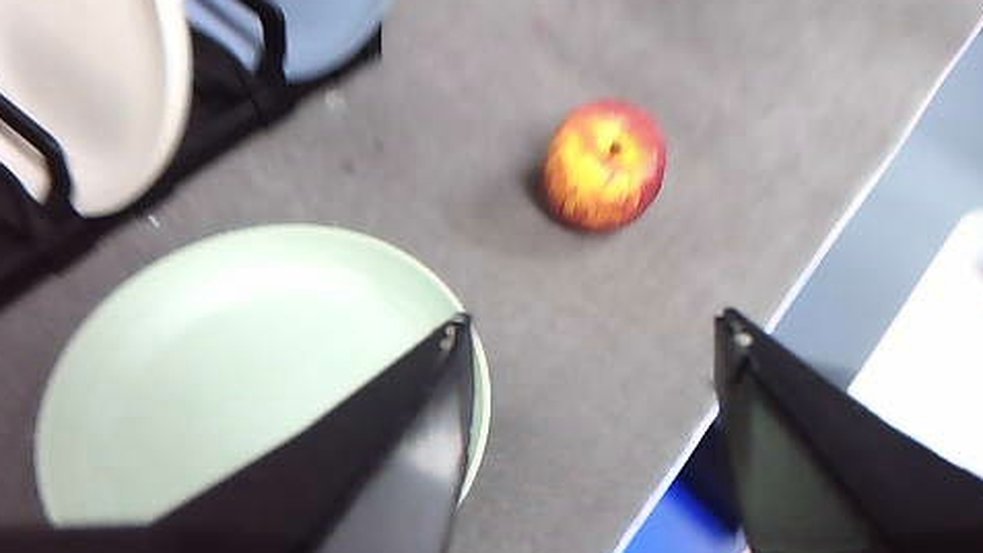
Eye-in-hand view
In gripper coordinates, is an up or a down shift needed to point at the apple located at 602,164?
down
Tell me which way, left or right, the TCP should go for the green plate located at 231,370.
left
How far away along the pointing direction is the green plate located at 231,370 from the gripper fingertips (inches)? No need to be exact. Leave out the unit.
12
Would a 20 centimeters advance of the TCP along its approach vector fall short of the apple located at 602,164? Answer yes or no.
Yes
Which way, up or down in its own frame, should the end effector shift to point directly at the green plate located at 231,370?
down
